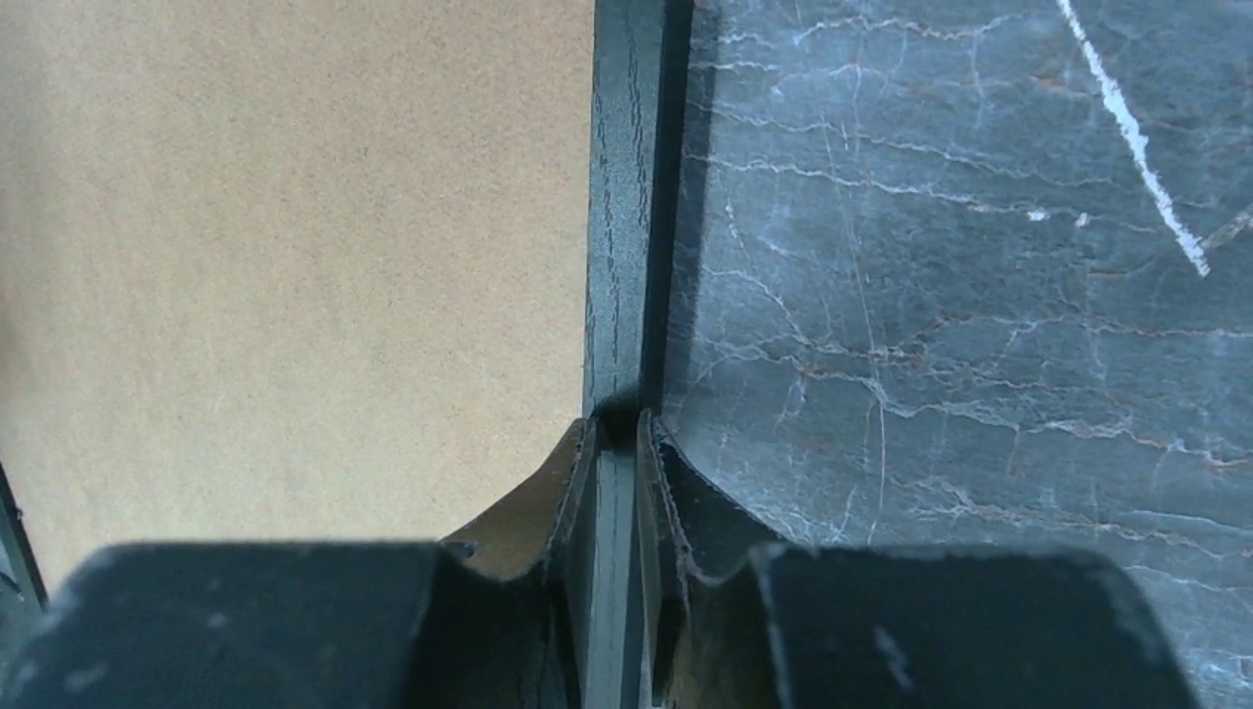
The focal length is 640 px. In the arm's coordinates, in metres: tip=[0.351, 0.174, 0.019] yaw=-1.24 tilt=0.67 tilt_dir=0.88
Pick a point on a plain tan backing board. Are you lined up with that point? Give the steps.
Plain tan backing board: pixel (293, 169)
Where the gripper would land if lowered vertically: (620, 424)
Error right in the picture: about -0.107 m
Error up in the picture: about 0.056 m
Picture right, in the arm's axes = (cos(yaw), sin(yaw)) = (cos(-1.24), sin(-1.24)) = (0.325, -0.946)
Picture up, in the arm's axes = (-sin(yaw), cos(yaw)) = (0.946, 0.325)
Move = error right * picture right + error up * picture up = -0.107 * (0.325, -0.946) + 0.056 * (0.946, 0.325) = (0.018, 0.119) m
Goal = tip + move = (0.351, 0.174) + (0.018, 0.119) = (0.369, 0.293) m
Distance to move = sqrt(0.018^2 + 0.119^2) = 0.120 m
Lined up (within 0.02 m)? 0.120 >= 0.02, so no
